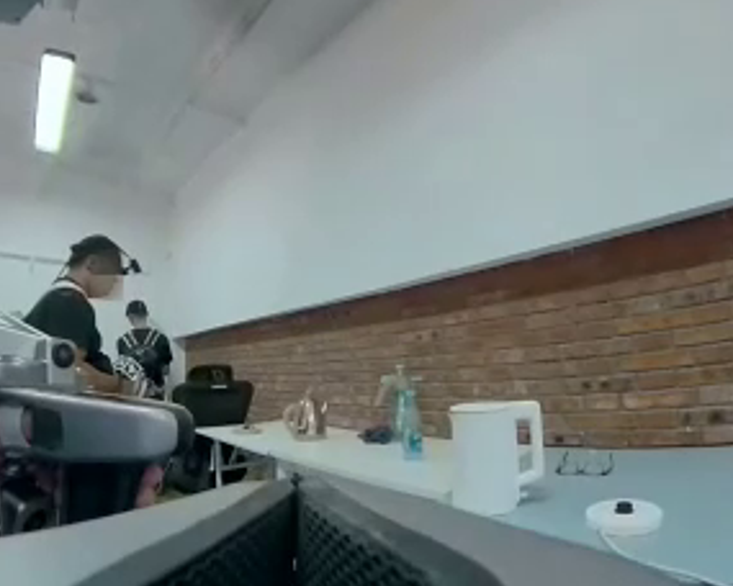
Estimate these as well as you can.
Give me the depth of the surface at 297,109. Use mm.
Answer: 2306
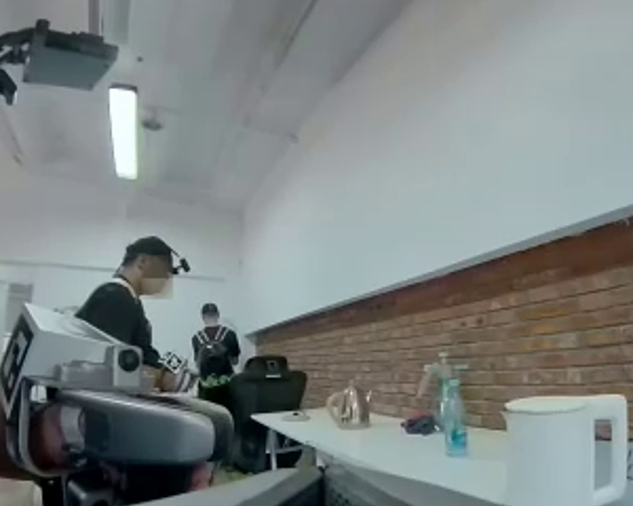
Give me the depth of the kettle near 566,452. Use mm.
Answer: 313
